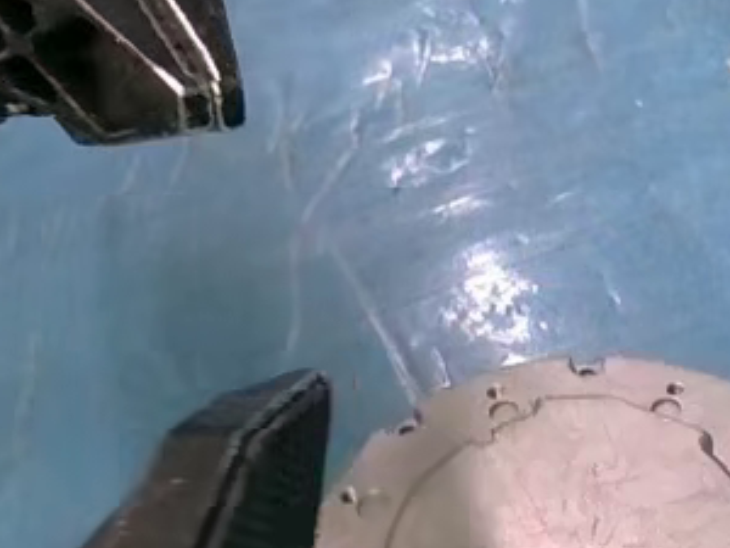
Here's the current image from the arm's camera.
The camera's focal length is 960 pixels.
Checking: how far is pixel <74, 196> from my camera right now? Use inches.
13.6 inches
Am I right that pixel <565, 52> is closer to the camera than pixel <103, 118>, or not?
Nope
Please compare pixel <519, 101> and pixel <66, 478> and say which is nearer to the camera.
Pixel <66, 478>
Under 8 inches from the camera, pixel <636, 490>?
Yep
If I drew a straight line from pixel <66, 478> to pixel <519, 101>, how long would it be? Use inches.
6.6 inches
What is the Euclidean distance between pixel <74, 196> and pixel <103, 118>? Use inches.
8.7 inches
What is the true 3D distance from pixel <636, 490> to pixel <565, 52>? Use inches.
7.8 inches
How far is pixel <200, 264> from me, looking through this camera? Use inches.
11.5 inches
